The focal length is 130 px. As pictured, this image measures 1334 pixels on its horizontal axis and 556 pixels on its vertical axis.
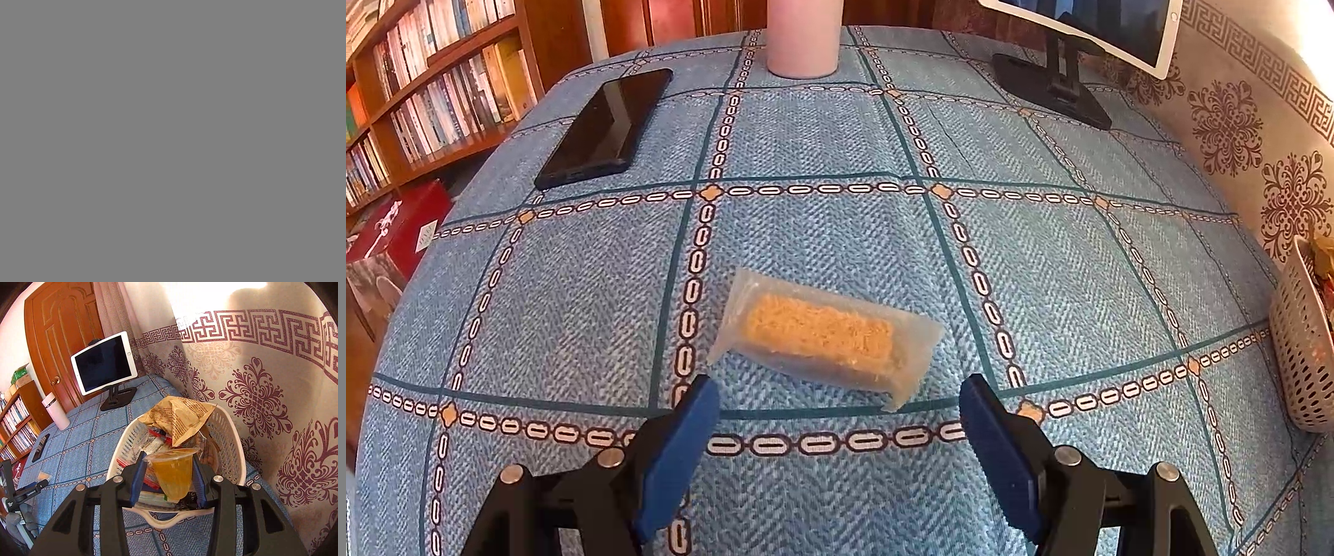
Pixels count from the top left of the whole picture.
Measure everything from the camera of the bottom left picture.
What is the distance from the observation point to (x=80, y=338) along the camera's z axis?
2.220 ft

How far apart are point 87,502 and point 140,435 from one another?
6.78 inches

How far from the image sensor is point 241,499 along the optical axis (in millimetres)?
61

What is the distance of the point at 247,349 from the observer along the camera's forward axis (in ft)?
0.452

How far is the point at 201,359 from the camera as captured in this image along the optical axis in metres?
0.189

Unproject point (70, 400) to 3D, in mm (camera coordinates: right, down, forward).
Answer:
(-871, -179, 903)

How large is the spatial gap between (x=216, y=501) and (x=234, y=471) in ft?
0.230

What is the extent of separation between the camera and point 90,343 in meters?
0.317

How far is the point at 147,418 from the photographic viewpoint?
19.0 centimetres

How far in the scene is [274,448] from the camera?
15.9 cm

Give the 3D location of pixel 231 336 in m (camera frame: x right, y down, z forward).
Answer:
(0.092, -0.123, 0.143)

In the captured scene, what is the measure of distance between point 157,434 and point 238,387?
154mm

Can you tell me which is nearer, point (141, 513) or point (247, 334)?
point (141, 513)

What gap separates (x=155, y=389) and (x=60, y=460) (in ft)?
1.364

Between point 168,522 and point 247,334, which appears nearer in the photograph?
point 168,522

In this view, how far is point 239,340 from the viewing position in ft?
0.454

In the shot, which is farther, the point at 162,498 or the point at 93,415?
the point at 93,415
